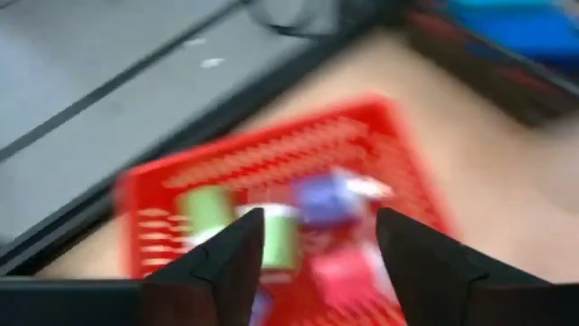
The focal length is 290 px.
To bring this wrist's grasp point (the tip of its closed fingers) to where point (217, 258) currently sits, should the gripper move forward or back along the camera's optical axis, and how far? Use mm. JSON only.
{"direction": "back", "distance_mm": 43}

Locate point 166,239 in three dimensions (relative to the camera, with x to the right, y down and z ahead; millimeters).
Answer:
(-74, 43, 171)

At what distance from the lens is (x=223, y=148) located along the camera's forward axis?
0.556ft

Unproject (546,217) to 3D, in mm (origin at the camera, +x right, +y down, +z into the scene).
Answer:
(153, 31, 174)

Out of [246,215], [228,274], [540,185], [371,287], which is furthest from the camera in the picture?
[540,185]

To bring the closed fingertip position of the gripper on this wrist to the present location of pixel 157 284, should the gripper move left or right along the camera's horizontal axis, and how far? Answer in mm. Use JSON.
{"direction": "left", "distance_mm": 28}

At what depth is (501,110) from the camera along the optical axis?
20.2cm

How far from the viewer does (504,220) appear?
17.6 cm

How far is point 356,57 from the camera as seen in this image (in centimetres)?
23.4

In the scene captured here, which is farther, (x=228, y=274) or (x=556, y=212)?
(x=556, y=212)

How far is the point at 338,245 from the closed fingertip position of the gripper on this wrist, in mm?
74

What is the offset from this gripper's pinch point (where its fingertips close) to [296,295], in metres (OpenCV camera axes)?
(-0.007, 0.057, 0.063)

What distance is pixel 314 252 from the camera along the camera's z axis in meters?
0.176

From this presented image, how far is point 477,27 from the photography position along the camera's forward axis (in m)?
0.193

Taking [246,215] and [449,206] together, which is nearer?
[246,215]

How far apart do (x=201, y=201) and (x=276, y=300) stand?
0.073 m

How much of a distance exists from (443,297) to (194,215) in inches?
5.56

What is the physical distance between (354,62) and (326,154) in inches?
3.57

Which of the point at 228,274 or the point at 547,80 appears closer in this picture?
the point at 228,274

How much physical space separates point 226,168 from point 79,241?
0.400 ft

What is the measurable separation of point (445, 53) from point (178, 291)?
0.235 m

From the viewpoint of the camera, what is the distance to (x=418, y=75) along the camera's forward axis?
0.725 ft

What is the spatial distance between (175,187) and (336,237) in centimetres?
10.3

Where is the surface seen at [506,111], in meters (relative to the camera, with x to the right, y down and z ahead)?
(0.149, -0.038, 0.201)

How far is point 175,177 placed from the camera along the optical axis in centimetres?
17.5

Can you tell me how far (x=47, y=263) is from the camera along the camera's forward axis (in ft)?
0.652

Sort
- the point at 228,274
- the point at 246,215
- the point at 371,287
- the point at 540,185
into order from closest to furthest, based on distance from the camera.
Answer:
the point at 228,274, the point at 246,215, the point at 371,287, the point at 540,185
